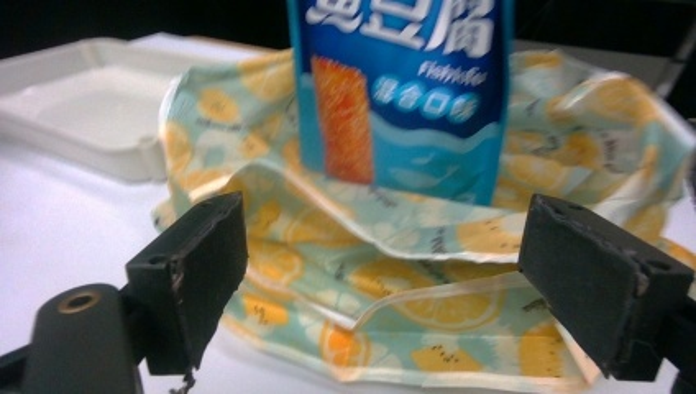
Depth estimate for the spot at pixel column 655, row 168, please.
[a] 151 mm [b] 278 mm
[a]
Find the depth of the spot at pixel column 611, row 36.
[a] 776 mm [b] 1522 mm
[b]
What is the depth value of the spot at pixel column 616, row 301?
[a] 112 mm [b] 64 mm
[b]
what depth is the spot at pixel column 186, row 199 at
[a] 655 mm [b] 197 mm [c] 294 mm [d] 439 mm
[b]
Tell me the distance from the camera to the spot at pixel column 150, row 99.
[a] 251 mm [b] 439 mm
[b]
